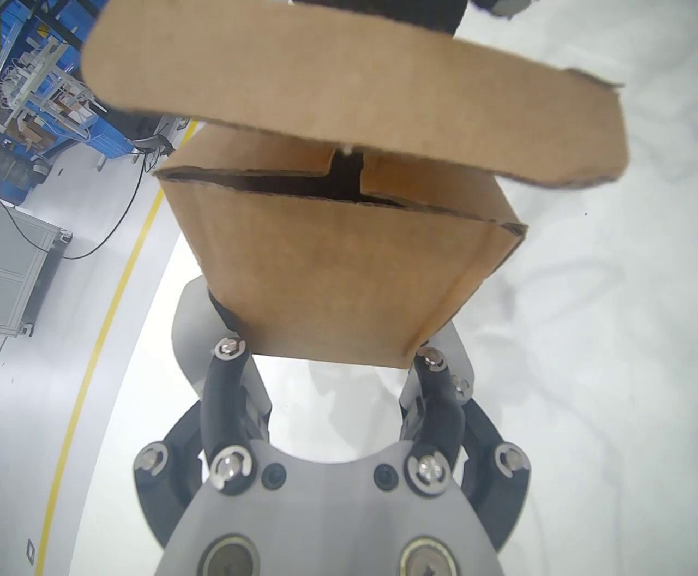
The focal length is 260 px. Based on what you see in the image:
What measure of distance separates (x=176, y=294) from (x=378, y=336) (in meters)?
0.245

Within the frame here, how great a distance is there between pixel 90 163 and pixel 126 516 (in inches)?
154.33

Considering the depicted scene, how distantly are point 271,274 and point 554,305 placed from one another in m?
0.162

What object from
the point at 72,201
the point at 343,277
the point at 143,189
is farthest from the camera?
the point at 72,201

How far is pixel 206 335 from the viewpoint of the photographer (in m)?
0.092

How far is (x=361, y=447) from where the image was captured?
160mm

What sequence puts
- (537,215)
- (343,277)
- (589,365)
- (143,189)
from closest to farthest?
1. (343,277)
2. (589,365)
3. (537,215)
4. (143,189)

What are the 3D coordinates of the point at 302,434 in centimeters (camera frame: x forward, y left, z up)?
(17.6, 2.1, -9.6)

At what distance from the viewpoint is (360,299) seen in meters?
0.083

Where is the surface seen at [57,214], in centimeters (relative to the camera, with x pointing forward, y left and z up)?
(272.1, 310.7, 89.2)

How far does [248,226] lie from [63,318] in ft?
8.715

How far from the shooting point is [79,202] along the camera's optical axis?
243.7cm

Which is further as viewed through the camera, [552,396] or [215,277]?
[552,396]

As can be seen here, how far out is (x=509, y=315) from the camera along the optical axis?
154 mm

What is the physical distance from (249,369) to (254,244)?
0.141 ft

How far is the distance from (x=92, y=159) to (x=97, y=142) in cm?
82.0

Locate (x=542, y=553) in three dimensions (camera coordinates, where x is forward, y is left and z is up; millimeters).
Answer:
(114, -103, -128)

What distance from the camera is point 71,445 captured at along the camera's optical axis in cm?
133.2

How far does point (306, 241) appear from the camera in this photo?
6.6 cm

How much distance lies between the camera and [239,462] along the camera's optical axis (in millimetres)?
58

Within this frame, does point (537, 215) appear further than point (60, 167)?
No

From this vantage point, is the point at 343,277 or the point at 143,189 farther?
the point at 143,189

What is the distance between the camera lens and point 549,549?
0.113m
